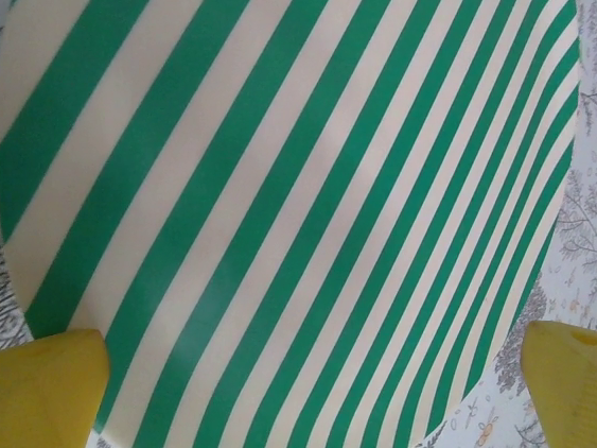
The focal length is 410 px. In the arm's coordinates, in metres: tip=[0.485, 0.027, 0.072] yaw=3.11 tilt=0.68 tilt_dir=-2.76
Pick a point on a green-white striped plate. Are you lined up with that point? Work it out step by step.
Green-white striped plate: at (282, 155)
Going straight down, the gripper lands at: (236, 290)
Error right in the image ~ 0.017 m
Error up in the image ~ 0.039 m
Image right, in the arm's axes = (cos(yaw), sin(yaw)) = (cos(3.11), sin(3.11)) = (-1.000, 0.032)
Image up, in the arm's axes = (-sin(yaw), cos(yaw)) = (-0.032, -1.000)
Move = error right * image right + error up * image up = 0.017 * (-1.000, 0.032) + 0.039 * (-0.032, -1.000) = (-0.018, -0.038) m
New position = tip + move = (0.485, 0.027) + (-0.018, -0.038) = (0.467, -0.011) m
Length of the move = sqrt((-0.018)**2 + (-0.038)**2) = 0.042 m
Lined up (within 0.02 m)? 0.042 >= 0.02, so no
